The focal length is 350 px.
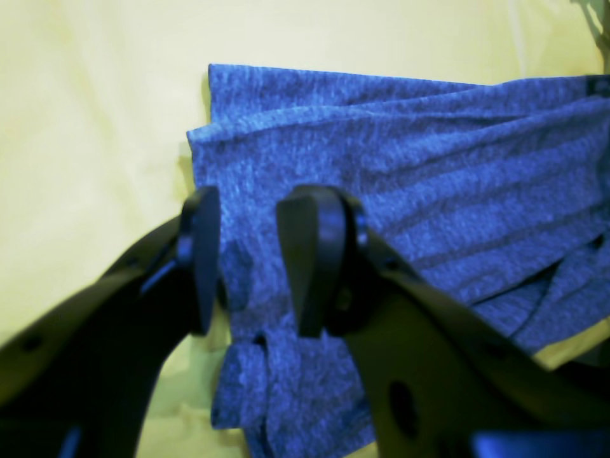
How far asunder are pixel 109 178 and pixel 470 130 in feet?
0.710

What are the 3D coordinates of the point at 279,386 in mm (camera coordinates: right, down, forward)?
(-13, 78, 170)

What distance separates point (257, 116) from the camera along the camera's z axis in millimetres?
176

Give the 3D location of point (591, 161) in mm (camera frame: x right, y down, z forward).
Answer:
(211, -50, 276)

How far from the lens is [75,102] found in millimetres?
148

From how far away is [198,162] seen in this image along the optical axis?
0.161m

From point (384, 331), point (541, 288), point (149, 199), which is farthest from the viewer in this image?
point (541, 288)

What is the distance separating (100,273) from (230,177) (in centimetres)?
7.7

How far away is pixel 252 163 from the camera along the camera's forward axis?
0.175 metres

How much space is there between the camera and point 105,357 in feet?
0.206

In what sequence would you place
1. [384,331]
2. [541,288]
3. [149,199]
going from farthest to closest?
[541,288] → [149,199] → [384,331]

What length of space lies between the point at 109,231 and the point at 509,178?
0.246 meters

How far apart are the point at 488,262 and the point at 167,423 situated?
0.714 ft

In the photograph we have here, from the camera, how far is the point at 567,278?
10.09 inches

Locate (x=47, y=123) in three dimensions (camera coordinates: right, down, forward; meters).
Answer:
(-0.115, -0.047, 0.144)

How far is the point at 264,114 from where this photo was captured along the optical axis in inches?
7.02

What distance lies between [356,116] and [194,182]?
0.318 feet

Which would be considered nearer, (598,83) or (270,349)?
(270,349)

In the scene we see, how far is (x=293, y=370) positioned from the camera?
173 mm

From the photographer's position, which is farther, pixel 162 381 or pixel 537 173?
pixel 537 173

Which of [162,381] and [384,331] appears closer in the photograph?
[384,331]

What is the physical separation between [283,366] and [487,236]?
0.157 metres

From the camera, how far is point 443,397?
63 mm
